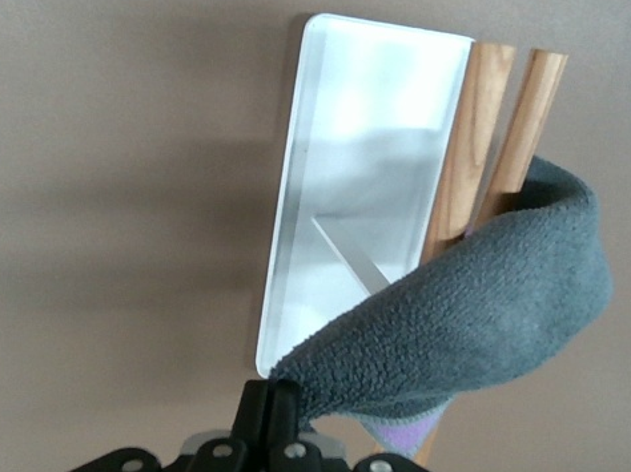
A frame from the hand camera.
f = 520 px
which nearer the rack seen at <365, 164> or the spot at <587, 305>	spot at <587, 305>
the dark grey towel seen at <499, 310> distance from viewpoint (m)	0.17
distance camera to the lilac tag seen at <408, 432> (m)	0.19
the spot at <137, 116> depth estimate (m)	0.28
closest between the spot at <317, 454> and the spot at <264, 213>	spot at <317, 454>
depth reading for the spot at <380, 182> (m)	0.33
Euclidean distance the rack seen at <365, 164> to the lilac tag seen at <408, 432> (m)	0.17
